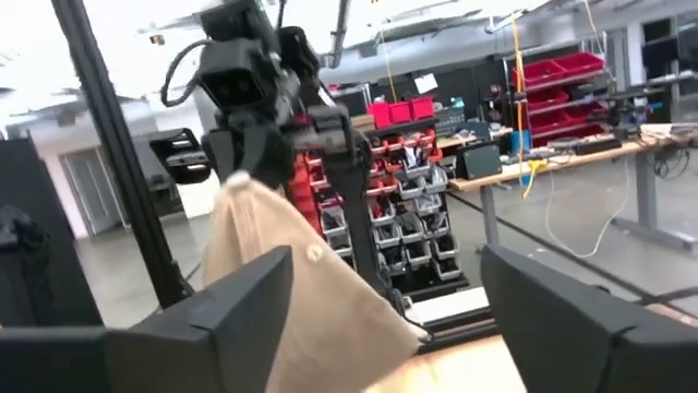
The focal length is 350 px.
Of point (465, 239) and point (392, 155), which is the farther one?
point (465, 239)

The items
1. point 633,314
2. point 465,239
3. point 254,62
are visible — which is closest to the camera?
point 633,314

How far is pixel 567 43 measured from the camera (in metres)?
4.857

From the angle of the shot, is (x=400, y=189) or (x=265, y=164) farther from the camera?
(x=400, y=189)

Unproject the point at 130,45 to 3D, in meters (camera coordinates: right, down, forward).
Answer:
(-2.381, -1.662, 3.781)

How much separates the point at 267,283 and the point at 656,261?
297.5 cm

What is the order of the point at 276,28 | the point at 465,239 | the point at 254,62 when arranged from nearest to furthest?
1. the point at 254,62
2. the point at 276,28
3. the point at 465,239

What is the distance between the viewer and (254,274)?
0.082 metres

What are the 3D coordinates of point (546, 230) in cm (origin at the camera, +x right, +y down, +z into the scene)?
(171.1, 27.7, 305.5)

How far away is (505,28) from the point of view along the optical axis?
4.987 metres

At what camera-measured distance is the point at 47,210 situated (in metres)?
2.553

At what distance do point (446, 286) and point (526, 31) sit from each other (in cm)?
433.9

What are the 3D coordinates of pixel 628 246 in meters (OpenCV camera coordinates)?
(2.009, 0.340, 2.521)

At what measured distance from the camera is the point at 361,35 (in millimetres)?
4937

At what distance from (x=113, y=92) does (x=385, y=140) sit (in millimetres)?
1828

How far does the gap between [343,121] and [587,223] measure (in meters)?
3.395

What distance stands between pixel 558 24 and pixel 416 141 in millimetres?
4132

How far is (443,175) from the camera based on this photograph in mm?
2321

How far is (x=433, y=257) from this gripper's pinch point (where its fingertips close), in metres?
2.358

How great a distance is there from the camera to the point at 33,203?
8.007 feet

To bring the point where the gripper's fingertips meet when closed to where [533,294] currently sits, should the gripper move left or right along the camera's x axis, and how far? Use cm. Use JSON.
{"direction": "right", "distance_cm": 3.1}

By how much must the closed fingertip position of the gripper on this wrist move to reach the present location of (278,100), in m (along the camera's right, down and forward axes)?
(-0.076, -0.109, 0.215)

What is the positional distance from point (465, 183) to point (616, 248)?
4.275 ft

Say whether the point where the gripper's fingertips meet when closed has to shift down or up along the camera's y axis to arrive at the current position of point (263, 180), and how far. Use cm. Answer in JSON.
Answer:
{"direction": "up", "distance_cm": 3.4}

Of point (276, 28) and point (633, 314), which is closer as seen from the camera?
point (633, 314)

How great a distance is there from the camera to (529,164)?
2.252 metres

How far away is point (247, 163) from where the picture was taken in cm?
28.9
